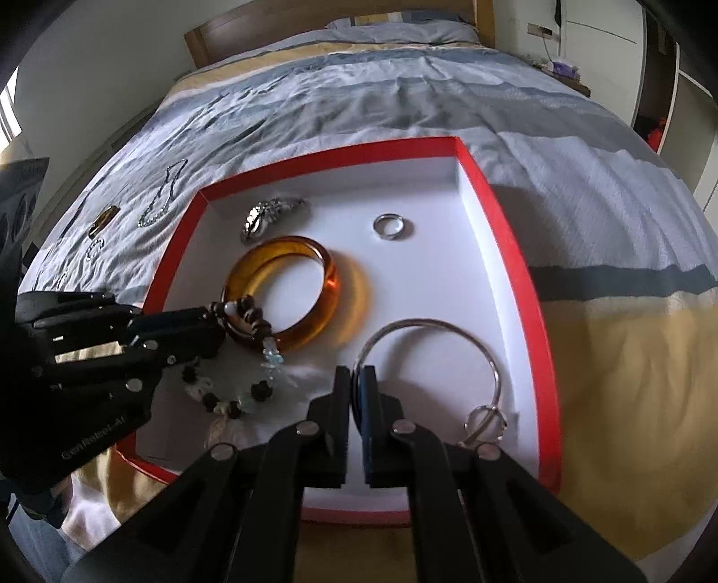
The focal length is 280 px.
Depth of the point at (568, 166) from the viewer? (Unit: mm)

~176 millimetres

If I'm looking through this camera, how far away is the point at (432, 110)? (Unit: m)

~0.261 metres

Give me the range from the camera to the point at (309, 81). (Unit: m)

~0.479 metres

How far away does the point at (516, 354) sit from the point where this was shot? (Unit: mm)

~109 millimetres

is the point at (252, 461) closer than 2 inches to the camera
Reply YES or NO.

NO

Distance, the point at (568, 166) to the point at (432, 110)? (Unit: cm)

~17.0 centimetres

